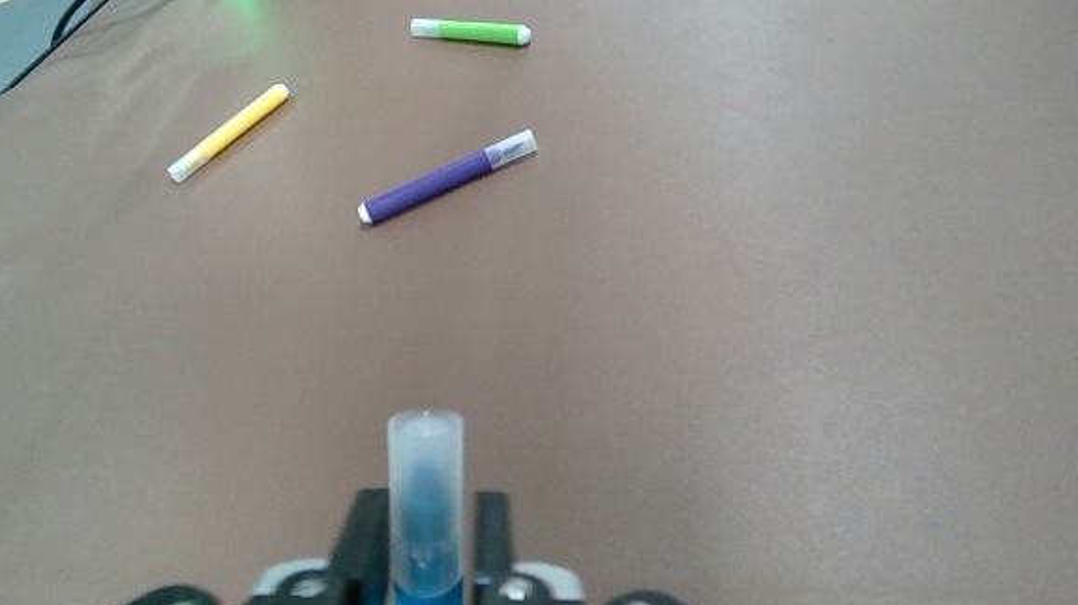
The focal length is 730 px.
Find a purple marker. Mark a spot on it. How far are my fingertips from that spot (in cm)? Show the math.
Where the fingertips would meet: at (434, 536), depth ~ 16.4 cm
Purple marker: at (475, 165), depth ~ 50.1 cm
Forward = object depth - fingertip depth = 50.1 - 16.4 = 33.7 cm
Right of the fingertips ~ 0.6 cm
Down from the fingertips ~ -13.4 cm
Total distance = sqrt(forward**2 + right**2 + down**2) = sqrt(33.7**2 + 0.6**2 + (-13.4)**2) = 36.3 cm
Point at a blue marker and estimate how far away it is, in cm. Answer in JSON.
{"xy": [422, 437], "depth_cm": 14.3}
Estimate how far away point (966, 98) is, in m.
0.420
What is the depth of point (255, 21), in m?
0.831
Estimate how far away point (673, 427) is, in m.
0.333
